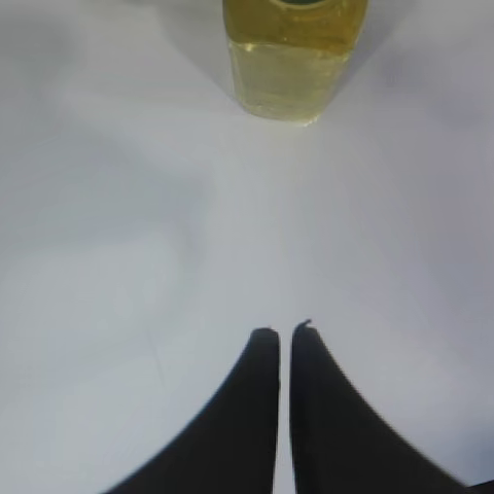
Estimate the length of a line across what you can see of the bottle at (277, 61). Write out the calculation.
Physical size ~ 5.5 cm
Endpoints: (232, 61), (346, 61)
Size in pixels = 346 - 232 = 114 px
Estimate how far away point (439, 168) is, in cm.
33.5
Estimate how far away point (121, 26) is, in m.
0.330
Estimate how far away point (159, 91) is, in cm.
33.0
